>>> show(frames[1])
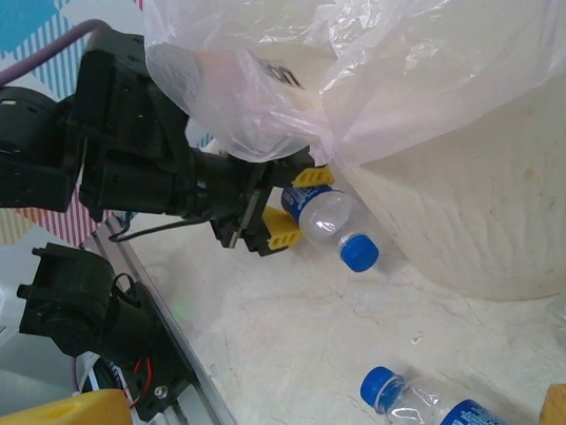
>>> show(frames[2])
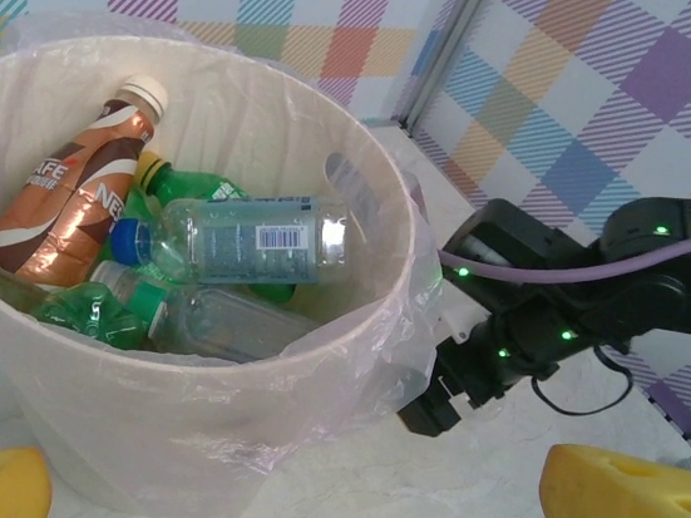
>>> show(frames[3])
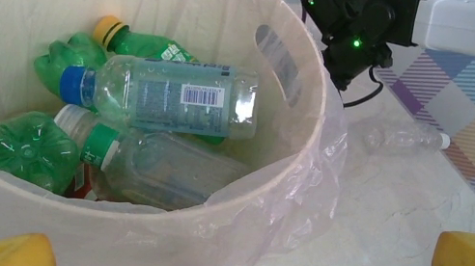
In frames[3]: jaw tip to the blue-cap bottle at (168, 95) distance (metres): 0.21
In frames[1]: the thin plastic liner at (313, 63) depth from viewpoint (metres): 0.15
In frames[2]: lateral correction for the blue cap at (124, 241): left
